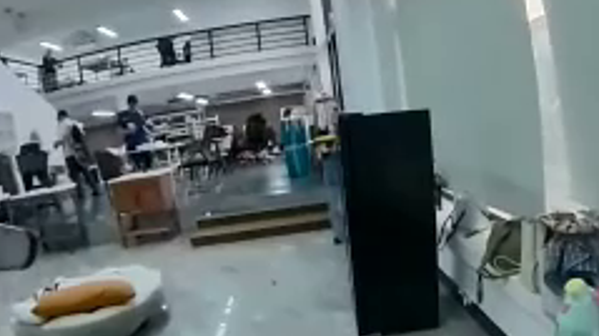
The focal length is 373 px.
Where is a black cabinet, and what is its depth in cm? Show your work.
Position in the image: (387, 224)
Edges: (346, 226), (433, 220)
Size in pixels = √((433 − 346)² + (226 − 220)²) = 87 px
Real size ≈ 39.5 cm
Depth = focal length × real size ÷ size in pixels = 373 × 39.5 ÷ 87 = 169.4 cm
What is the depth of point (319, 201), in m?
4.157
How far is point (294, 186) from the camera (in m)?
5.021
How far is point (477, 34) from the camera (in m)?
1.759
